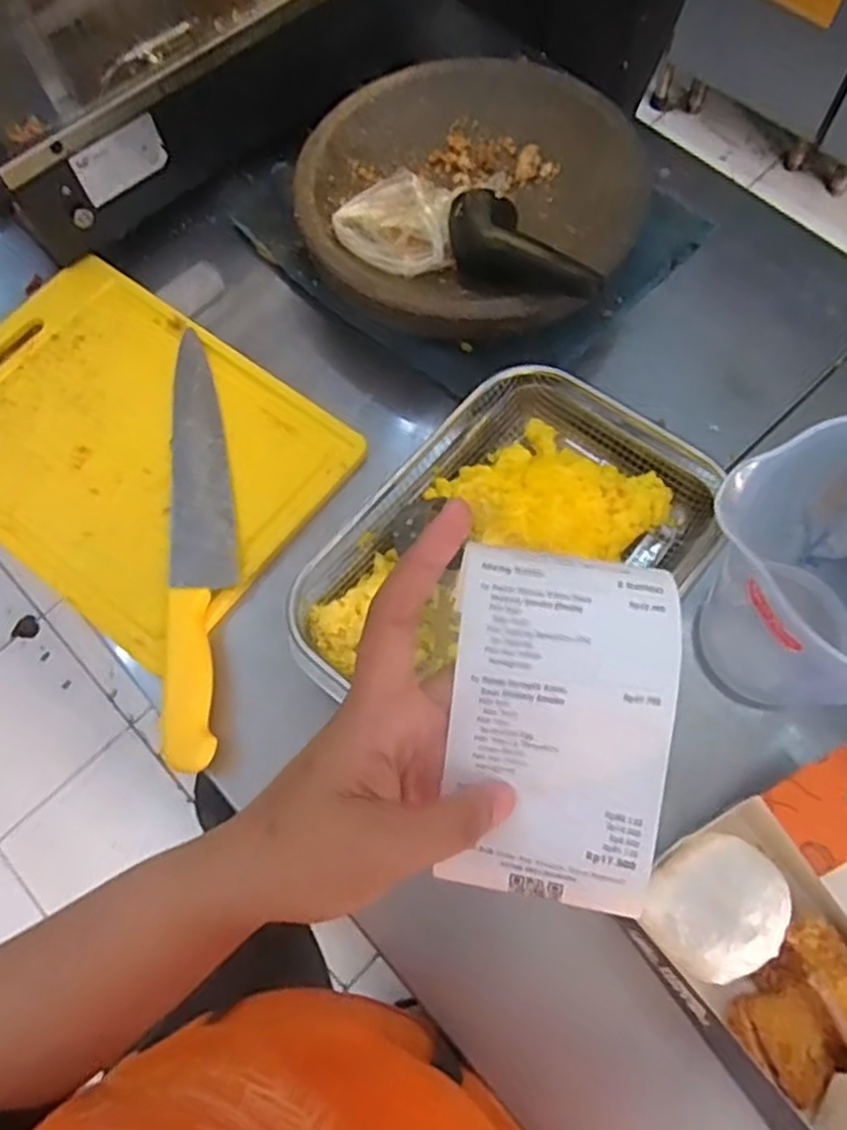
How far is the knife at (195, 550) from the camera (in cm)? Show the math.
Edge pixels: (195, 332), (184, 773)
Physical size across the view ~ 33.6 cm
Apparent size = sqrt((195 - 184)**2 + (773 - 332)**2) = 441 px
Focal length ~ 750 px
Distance from the camera = focal length * physical size / apparent size = 750 * 33.6 / 441 = 57.1 cm
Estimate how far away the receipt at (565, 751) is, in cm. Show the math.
Edge pixels: (577, 559), (529, 895)
Physical size across the view ~ 12.5 cm
Apparent size = sqrt((577 - 529)**2 + (895 - 559)**2) = 339 px
Distance from the camera = focal length * physical size / apparent size = 750 * 12.5 / 339 = 27.7 cm
